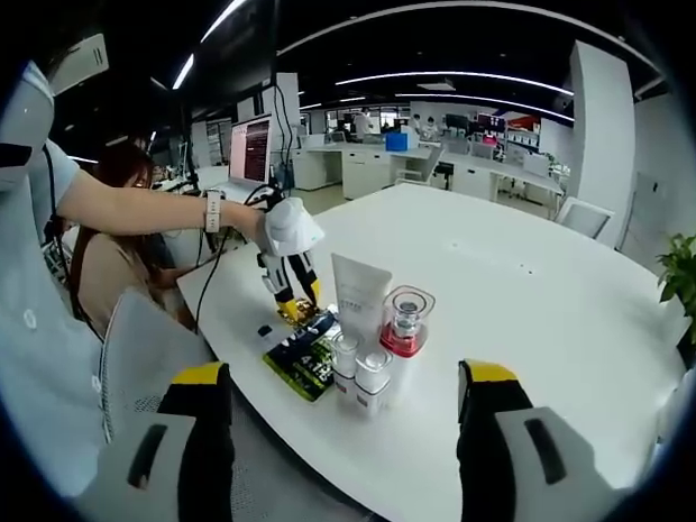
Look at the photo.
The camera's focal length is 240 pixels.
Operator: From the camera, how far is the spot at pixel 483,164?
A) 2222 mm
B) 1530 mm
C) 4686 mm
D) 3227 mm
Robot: A
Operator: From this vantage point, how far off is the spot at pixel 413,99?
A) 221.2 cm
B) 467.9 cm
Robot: B
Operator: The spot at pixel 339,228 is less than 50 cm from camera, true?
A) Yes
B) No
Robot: B
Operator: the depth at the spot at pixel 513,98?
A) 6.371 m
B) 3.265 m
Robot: B
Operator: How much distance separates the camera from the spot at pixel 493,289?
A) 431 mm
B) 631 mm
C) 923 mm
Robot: A
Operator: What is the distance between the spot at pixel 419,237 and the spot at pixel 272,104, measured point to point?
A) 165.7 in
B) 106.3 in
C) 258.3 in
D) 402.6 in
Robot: A
